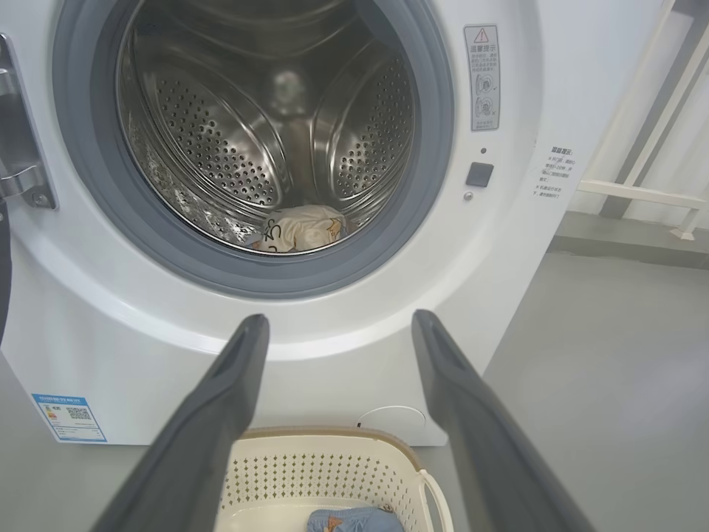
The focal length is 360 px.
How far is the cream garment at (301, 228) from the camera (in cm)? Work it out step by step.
True size ≈ 12.2 cm
Opposite edges: (263, 231), (344, 225)
Size in pixels = √((344 - 263)² + (231 - 225)²) = 81 px
Distance from the camera = focal length × true size / size in pixels = 360 × 12.2 / 81 = 54.2 cm
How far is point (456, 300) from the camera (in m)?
0.387
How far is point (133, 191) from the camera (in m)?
0.344
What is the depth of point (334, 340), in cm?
41.8
